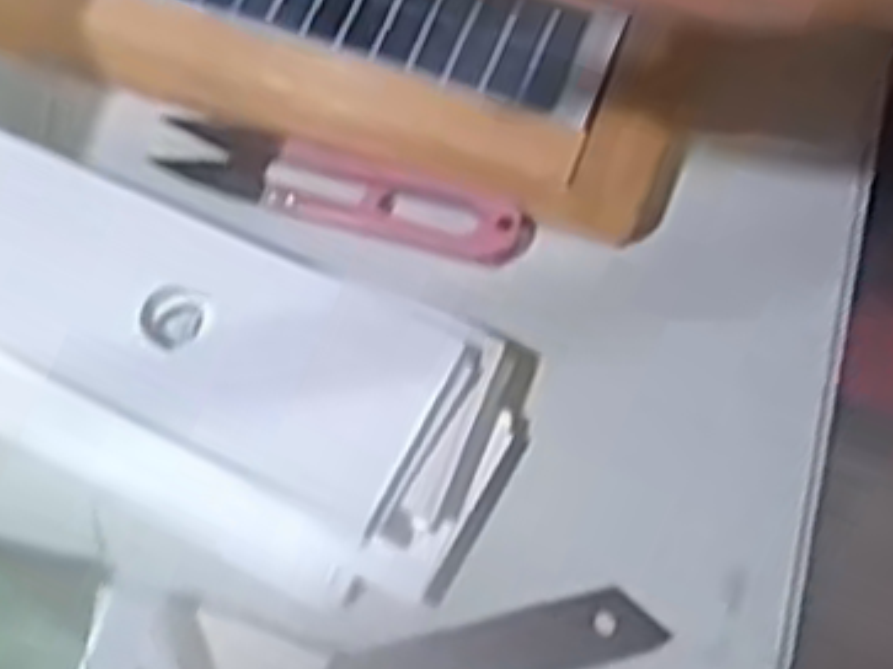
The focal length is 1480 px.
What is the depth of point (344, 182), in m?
0.401
